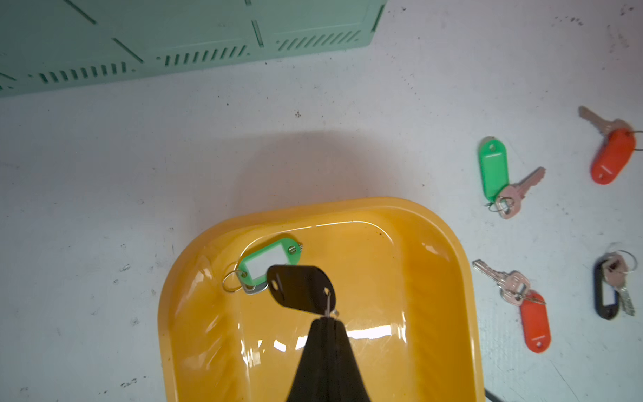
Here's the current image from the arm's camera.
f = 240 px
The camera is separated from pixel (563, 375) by 202mm.
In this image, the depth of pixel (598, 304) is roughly 202mm.
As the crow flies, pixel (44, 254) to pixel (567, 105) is 426mm.
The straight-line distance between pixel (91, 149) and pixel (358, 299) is 226mm.
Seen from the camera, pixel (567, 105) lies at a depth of 197mm.
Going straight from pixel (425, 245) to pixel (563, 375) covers 188mm.
